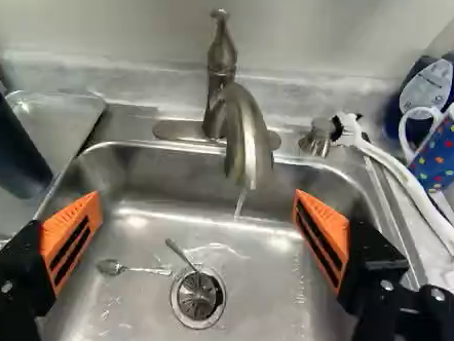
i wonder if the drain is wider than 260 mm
no
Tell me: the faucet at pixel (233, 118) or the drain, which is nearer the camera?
Comparing how far the faucet at pixel (233, 118) and the drain are from the camera, the nearer is the faucet.
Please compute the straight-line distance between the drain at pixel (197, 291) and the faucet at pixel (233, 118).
The actual distance between the drain at pixel (197, 291) and the faucet at pixel (233, 118) is close to 405 mm.
